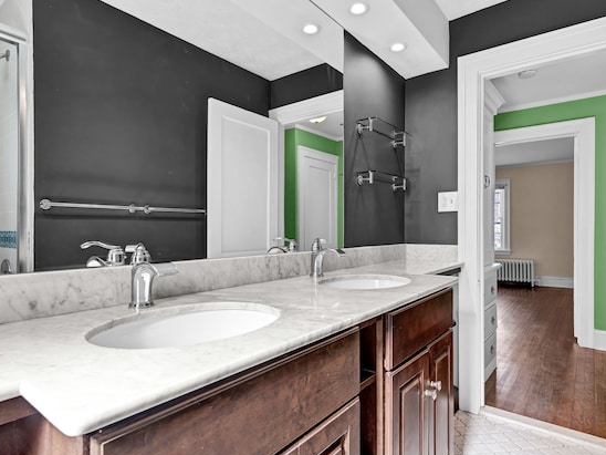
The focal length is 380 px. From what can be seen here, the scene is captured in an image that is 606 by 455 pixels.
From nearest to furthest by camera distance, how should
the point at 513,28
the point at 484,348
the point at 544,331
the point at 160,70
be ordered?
the point at 160,70 < the point at 513,28 < the point at 484,348 < the point at 544,331

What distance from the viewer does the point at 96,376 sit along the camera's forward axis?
21.2 inches

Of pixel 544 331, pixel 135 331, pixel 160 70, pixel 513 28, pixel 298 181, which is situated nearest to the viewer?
pixel 135 331

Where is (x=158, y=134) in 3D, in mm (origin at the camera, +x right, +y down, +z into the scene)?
(-426, -275, 1134)

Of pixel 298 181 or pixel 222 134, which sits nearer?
pixel 222 134

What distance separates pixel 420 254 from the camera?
7.91ft

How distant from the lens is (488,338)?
2541 mm

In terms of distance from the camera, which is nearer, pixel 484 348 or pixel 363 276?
pixel 363 276

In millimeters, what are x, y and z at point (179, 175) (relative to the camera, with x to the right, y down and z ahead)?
(-382, -161, 1187)

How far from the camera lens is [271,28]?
154 cm

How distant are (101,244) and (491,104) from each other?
2743 millimetres

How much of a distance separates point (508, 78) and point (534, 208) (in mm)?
4490

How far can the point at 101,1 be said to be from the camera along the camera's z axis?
1.02 meters

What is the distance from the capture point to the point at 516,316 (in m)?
4.48

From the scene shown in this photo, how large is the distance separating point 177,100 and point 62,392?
0.92 m

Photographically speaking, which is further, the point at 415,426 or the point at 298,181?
the point at 298,181

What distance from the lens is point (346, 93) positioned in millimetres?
1978

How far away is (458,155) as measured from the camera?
2230mm

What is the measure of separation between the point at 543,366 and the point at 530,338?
82 centimetres

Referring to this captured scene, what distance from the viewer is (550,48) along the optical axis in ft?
6.44

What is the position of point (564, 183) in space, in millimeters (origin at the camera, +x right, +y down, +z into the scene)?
(4443, -752, 6387)

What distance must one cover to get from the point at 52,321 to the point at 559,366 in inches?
130

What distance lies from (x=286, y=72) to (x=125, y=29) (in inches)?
25.5
